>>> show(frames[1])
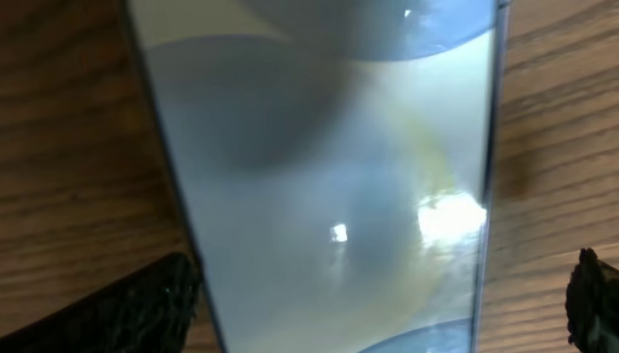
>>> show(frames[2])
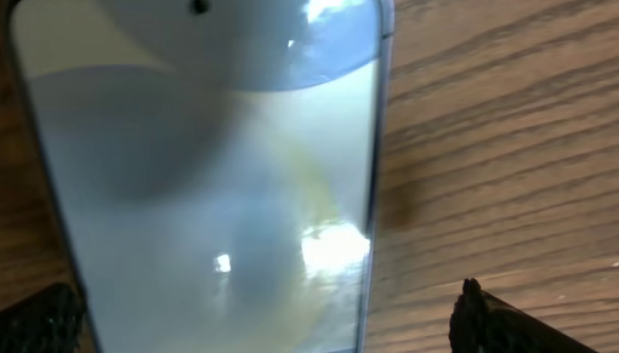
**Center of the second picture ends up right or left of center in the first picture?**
right

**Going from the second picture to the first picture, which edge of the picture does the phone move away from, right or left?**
left

